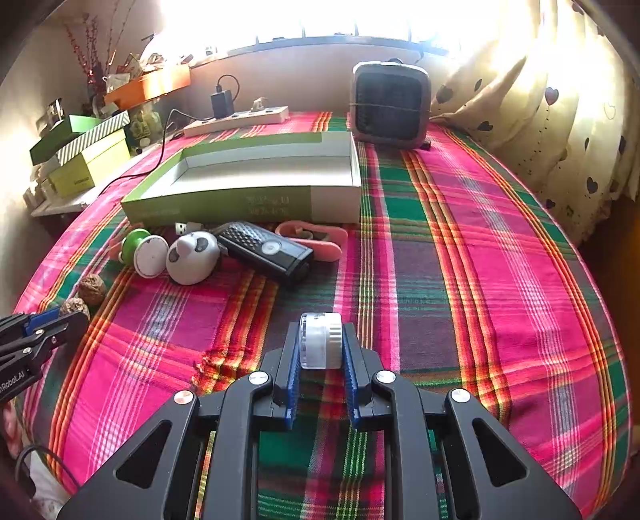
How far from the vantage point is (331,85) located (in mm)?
520

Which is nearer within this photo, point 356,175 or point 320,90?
point 356,175

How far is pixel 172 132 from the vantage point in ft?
1.842

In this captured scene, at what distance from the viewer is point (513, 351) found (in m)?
0.113

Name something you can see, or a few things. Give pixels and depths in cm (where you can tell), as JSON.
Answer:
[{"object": "small grey fan heater", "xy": [390, 106], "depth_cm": 27.6}, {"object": "curtain", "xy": [560, 119]}, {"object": "small white jar", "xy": [321, 340], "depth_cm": 10.2}]

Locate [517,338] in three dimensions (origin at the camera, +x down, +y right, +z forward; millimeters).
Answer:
(46, 132, 118)

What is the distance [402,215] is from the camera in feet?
0.677

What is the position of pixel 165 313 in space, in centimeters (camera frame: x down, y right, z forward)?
(3.1, -10.6, 14.5)

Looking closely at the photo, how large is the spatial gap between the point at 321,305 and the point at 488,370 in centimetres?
11.0

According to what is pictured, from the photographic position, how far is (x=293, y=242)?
15.5 cm

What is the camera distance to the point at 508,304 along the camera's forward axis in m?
0.137

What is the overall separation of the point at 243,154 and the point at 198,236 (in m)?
0.183

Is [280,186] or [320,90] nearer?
[280,186]

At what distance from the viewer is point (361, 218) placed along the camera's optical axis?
20.4 cm

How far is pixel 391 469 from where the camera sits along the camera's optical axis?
0.143 ft

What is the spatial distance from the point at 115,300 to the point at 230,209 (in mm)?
128

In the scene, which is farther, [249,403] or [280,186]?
[280,186]

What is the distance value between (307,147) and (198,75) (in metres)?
0.616
